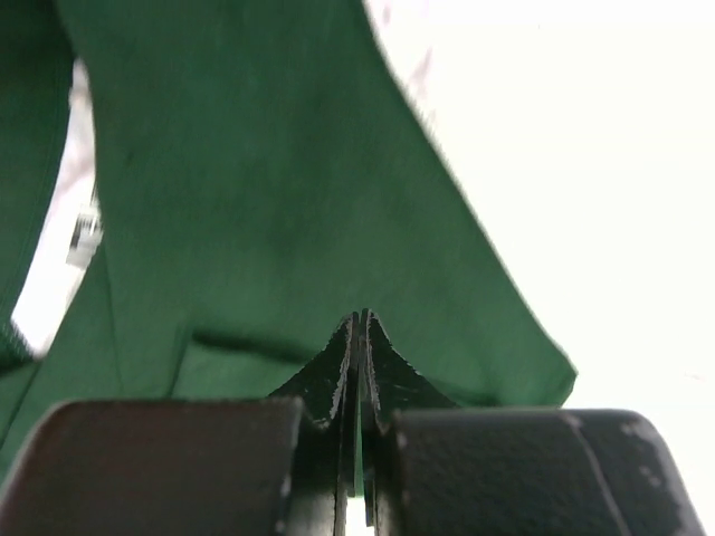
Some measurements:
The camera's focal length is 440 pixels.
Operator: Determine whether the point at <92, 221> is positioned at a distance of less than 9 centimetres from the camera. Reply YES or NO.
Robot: NO
